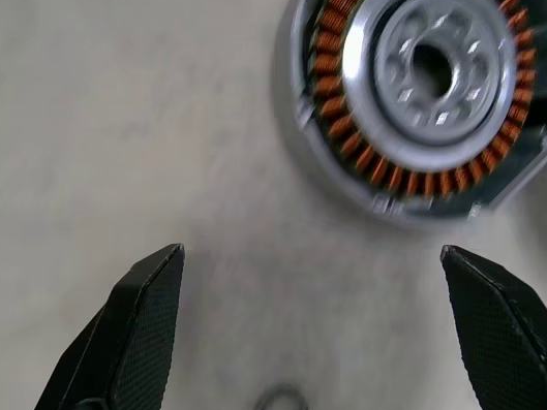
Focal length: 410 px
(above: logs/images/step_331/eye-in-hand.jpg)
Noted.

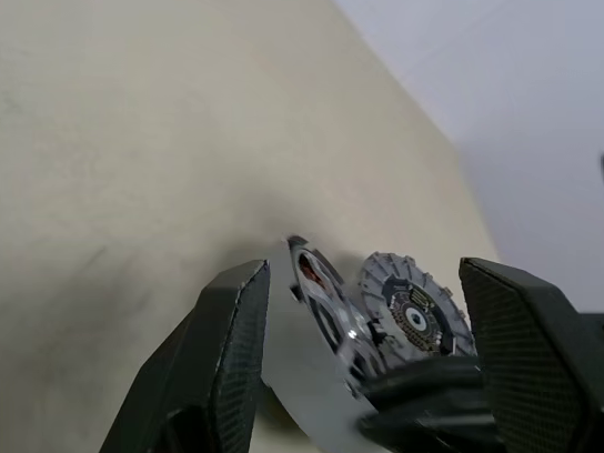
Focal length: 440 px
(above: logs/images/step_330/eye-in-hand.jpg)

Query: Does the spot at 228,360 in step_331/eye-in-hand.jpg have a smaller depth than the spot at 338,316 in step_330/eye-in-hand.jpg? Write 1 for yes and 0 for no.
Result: 1
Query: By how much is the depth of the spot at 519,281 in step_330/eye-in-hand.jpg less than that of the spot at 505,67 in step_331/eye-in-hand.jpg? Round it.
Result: 4 cm
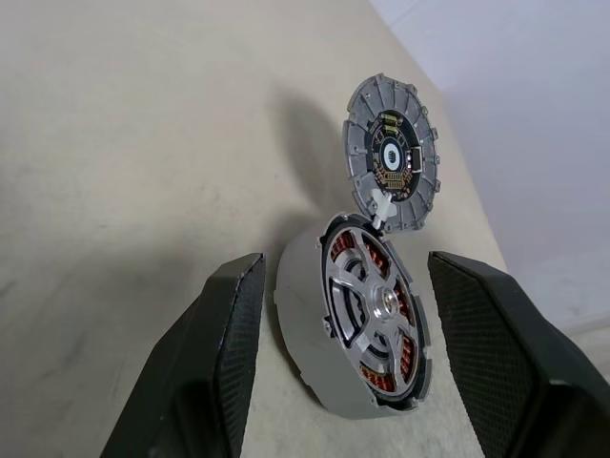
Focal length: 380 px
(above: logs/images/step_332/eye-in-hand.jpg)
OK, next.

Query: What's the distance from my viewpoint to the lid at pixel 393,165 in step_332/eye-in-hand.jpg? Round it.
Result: ~22 cm
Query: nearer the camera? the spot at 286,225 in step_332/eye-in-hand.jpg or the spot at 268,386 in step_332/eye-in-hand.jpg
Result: the spot at 268,386 in step_332/eye-in-hand.jpg
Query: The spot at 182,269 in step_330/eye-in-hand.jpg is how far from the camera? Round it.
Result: ~15 cm
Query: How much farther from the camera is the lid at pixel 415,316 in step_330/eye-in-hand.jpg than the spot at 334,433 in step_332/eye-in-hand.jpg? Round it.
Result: 4 cm
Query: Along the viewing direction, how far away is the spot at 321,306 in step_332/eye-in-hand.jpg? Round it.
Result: ~14 cm
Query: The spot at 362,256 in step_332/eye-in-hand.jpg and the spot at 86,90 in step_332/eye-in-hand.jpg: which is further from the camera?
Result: the spot at 362,256 in step_332/eye-in-hand.jpg
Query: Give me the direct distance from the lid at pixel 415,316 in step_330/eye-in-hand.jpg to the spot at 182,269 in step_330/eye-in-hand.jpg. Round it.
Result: ~11 cm
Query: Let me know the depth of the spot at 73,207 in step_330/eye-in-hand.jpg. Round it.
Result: ~13 cm
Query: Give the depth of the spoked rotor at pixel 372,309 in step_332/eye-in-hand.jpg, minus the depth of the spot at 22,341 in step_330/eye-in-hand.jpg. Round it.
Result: 6 cm
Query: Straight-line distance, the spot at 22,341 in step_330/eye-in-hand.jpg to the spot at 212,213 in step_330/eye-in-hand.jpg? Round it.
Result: ~8 cm
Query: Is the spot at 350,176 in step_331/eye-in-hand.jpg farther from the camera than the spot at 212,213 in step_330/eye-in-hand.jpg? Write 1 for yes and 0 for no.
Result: 0
